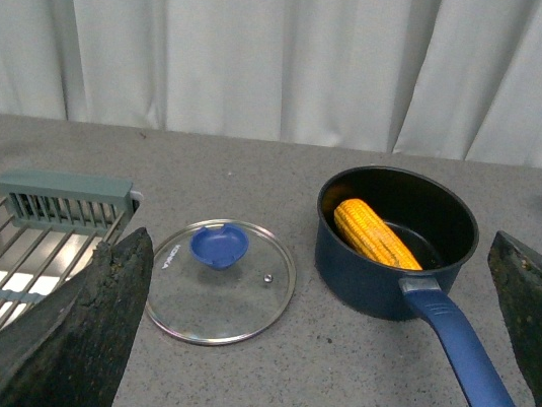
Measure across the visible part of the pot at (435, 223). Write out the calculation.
Actual size ≈ 13.0 cm
Edges: (398, 320), (476, 224)
Size in pixels = √((476 − 398)² + (320 − 224)²) = 124 px
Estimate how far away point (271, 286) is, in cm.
44.8
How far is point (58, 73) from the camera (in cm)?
70.3
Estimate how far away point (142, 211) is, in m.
0.548
